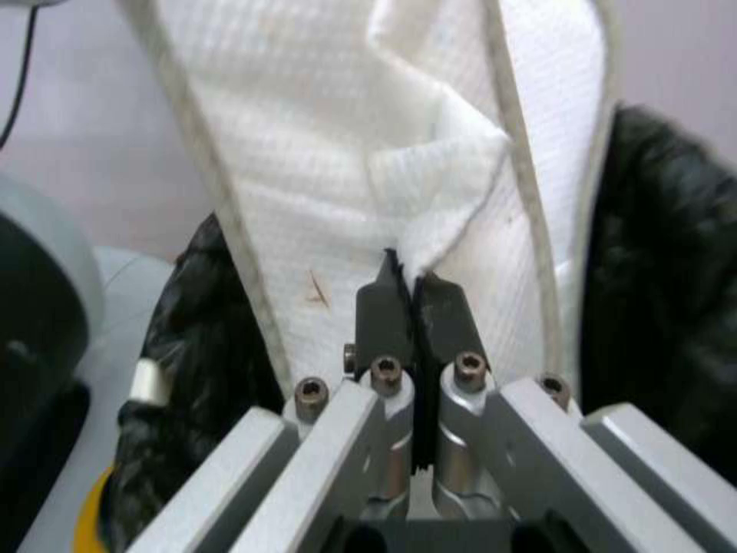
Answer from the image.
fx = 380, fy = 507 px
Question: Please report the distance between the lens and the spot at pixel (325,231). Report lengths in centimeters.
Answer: ~15.4 centimeters

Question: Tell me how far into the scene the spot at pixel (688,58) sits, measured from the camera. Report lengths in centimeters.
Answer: ~61.5 centimeters

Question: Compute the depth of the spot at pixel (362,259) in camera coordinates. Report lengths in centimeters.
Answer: ~15.4 centimeters

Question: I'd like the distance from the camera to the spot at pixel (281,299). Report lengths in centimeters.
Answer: ~16.1 centimeters

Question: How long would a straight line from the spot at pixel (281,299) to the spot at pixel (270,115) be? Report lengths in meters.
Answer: ~0.057 meters

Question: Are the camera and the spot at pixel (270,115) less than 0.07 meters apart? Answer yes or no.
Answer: no

